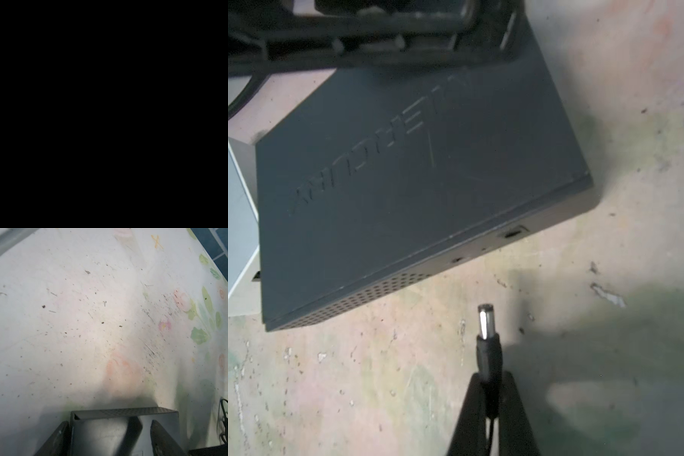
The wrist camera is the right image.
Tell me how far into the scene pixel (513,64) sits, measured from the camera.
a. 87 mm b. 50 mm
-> a
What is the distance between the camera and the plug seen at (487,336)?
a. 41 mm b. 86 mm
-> b
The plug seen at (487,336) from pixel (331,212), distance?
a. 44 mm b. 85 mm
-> b
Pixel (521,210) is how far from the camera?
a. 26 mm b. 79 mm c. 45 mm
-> b
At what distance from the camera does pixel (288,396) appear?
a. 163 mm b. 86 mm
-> a
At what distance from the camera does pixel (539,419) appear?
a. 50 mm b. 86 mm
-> b
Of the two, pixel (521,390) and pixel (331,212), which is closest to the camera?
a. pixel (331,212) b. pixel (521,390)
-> b
